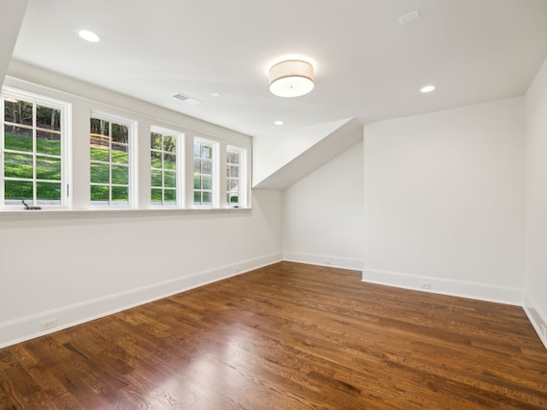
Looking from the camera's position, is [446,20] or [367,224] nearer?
[446,20]

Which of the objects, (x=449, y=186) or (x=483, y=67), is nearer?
(x=483, y=67)

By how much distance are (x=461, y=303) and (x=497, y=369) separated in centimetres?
153

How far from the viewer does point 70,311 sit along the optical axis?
9.10 ft

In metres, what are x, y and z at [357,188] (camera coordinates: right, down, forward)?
(1.66, -0.32, 5.31)

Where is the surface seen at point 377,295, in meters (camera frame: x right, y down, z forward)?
(1.47, 1.28, 3.79)

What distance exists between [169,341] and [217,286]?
1665mm

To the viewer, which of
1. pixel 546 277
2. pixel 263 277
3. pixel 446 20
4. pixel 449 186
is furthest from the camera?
pixel 263 277

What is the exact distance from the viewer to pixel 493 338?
101 inches

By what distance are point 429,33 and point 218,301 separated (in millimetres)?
3569

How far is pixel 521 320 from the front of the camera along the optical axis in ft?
9.76

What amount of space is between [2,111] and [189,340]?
2753 mm

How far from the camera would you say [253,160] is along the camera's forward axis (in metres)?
5.24

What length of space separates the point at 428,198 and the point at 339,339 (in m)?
2.56

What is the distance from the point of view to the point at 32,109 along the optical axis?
2656 millimetres

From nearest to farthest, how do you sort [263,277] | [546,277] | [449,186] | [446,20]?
1. [446,20]
2. [546,277]
3. [449,186]
4. [263,277]

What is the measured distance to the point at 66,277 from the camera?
2.77 m

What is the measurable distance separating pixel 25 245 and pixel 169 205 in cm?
169

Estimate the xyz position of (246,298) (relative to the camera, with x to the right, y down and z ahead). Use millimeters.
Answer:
(-373, 1285, 3659)

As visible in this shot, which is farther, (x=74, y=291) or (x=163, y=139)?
(x=163, y=139)

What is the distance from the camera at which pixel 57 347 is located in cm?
236

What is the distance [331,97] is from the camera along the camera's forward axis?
334cm

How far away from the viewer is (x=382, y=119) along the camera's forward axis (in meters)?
4.22
